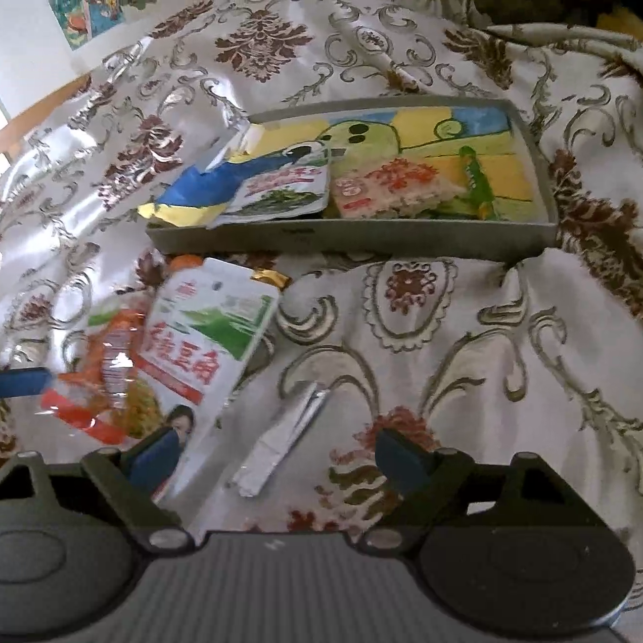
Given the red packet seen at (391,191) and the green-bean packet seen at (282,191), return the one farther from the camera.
green-bean packet
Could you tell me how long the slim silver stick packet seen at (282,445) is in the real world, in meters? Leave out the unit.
0.075
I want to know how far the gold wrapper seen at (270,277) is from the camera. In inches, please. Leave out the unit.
10.2
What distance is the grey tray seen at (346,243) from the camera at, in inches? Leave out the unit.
9.8
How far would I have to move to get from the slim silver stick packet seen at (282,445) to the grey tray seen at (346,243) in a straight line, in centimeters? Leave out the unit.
14.5
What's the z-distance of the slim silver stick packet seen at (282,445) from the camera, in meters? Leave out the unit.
0.193
